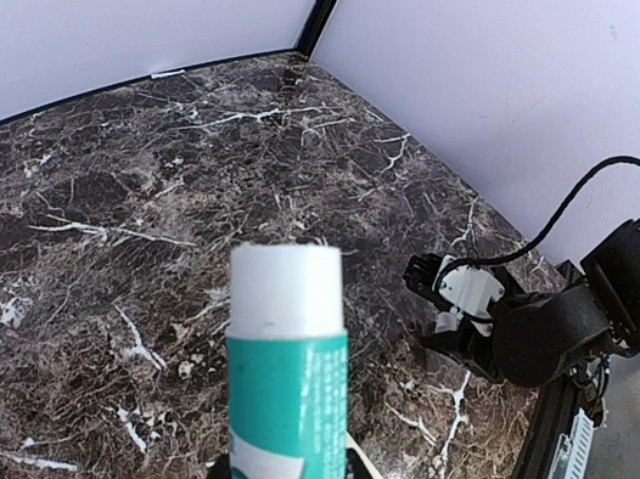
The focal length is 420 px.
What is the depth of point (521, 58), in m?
0.60
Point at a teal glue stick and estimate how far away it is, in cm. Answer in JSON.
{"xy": [286, 337], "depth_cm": 7.1}
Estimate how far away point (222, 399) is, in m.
0.33
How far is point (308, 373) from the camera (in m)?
0.07
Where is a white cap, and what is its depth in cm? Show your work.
Position in the image: (286, 287)
Endpoints: (231, 291), (341, 291)
Size in pixels = 341 - 231 = 110 px
Real size ≈ 2.0 cm
Distance = focal length · real size / size in pixels = 420 · 2.0 / 110 = 7.6 cm
